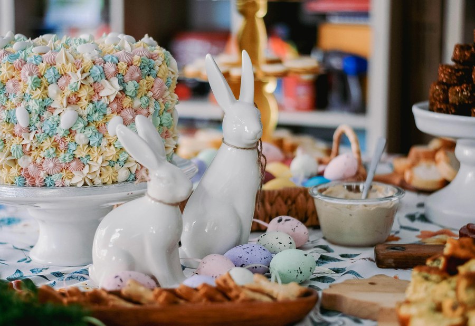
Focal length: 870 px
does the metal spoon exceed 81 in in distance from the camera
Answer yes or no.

no

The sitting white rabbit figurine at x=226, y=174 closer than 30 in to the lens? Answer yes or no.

no

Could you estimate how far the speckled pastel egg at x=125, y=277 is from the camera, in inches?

approx. 36 in

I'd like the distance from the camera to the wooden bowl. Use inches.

approx. 33 in

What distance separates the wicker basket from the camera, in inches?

approx. 47 in

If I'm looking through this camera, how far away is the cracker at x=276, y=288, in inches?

approx. 34 in

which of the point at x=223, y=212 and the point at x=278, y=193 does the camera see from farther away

the point at x=278, y=193

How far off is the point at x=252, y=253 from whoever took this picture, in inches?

approx. 39 in

